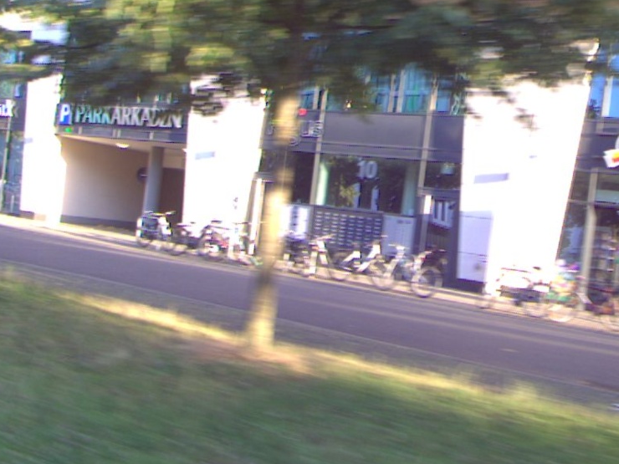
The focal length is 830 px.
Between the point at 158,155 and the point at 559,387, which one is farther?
the point at 158,155

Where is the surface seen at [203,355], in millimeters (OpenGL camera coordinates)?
(-891, -1036, -7360)

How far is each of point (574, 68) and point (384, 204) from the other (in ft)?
67.0

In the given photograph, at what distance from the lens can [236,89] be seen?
757cm

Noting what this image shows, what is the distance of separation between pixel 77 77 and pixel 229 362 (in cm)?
262

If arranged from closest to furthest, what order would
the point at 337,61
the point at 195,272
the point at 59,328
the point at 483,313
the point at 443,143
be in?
the point at 337,61, the point at 59,328, the point at 483,313, the point at 195,272, the point at 443,143

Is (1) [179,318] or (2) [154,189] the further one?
(2) [154,189]

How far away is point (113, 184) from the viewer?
3558cm

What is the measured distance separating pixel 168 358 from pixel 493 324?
8.34 m

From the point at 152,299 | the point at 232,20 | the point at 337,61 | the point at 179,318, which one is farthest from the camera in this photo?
the point at 152,299

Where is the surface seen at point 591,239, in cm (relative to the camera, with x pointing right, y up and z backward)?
(676, -17, -1905)

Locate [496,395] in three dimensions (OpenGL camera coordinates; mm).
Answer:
(1664, -1397, -7155)

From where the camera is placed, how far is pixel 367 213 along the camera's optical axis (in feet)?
76.2

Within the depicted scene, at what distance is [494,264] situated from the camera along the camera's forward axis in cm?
1982

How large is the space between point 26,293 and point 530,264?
41.7 feet

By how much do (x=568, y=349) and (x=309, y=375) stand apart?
21.1 feet

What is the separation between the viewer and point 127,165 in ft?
118

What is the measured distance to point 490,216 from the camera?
20530mm

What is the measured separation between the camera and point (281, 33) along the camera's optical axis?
749 centimetres

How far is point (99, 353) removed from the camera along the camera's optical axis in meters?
7.44

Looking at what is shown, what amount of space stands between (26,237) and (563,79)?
20.4 meters

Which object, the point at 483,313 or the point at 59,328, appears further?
the point at 483,313

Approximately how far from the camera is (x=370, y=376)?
702 centimetres
